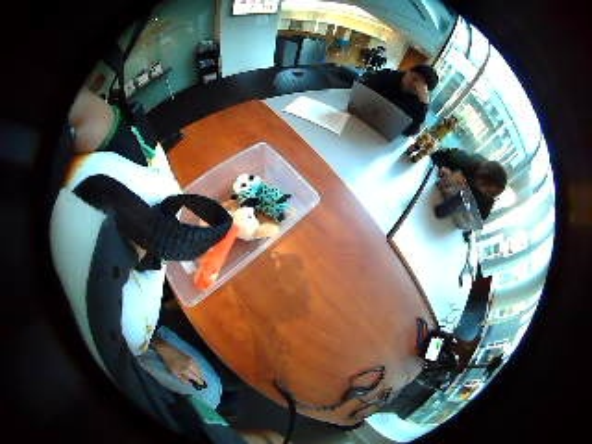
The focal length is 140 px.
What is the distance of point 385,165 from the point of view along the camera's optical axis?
538 mm

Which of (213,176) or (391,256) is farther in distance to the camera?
(391,256)

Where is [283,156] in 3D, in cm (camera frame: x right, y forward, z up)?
(-5.5, 44.3, 19.2)

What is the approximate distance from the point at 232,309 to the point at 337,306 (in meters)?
0.279

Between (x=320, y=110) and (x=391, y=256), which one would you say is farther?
(x=320, y=110)

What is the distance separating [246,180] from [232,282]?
0.851 ft

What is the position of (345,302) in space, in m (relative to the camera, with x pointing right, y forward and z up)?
(0.124, 0.336, -0.247)

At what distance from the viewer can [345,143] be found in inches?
20.74

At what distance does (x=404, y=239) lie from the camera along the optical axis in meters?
0.417

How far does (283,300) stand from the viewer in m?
0.317

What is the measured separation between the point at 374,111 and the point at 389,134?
13.4 centimetres

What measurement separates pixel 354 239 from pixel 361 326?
270 mm

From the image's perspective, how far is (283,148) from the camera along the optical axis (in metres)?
0.453

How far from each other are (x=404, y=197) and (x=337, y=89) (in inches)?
31.17

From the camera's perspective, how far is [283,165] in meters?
0.303

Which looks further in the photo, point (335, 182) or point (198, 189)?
point (335, 182)

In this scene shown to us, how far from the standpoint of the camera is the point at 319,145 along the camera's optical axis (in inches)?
19.51

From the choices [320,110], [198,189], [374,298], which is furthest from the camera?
[320,110]

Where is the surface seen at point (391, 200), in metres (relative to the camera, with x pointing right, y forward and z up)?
(0.351, 0.479, 0.051)

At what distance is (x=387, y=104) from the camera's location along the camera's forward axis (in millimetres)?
439

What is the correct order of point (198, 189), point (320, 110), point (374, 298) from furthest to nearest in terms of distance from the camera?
point (320, 110)
point (374, 298)
point (198, 189)

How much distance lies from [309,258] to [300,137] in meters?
0.423

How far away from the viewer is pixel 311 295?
13.05 inches
